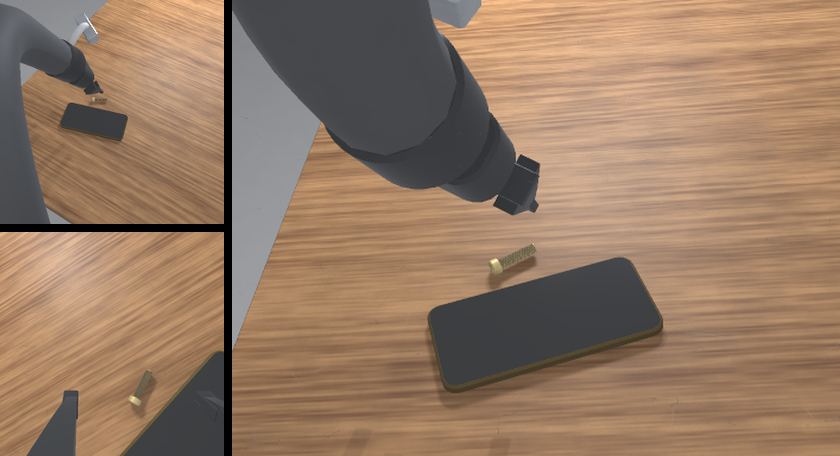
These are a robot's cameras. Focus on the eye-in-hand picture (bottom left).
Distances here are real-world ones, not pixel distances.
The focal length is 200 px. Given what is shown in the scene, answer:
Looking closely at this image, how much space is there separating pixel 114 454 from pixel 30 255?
0.296 m

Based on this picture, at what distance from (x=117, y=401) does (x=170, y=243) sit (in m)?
0.215

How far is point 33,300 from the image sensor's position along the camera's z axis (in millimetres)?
266

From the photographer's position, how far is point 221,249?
0.264 metres

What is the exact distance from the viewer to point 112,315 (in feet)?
0.819

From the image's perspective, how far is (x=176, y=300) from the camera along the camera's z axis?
24.9cm

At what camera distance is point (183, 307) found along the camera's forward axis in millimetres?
245

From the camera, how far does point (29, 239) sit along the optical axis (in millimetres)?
302

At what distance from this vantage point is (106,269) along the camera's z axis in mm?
271

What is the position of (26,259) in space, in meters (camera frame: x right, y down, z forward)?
(-0.133, -0.132, 0.290)

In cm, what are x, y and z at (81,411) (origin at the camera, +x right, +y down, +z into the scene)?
(-3.5, 7.5, 21.7)

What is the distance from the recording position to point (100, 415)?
0.215 meters

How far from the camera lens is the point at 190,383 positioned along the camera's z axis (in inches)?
8.32

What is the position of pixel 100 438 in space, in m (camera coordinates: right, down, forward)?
(-0.013, 0.099, 0.208)
